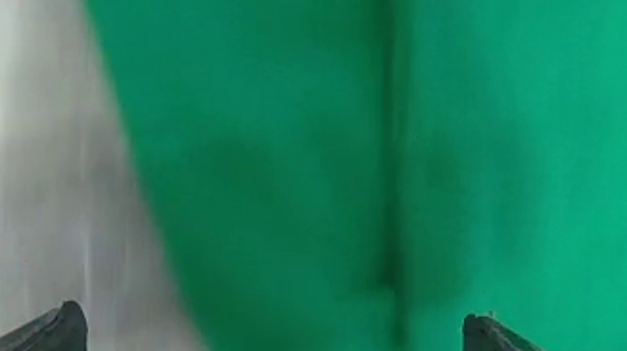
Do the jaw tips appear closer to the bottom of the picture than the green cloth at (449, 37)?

yes

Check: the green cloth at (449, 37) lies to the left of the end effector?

no

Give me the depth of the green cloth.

187 mm

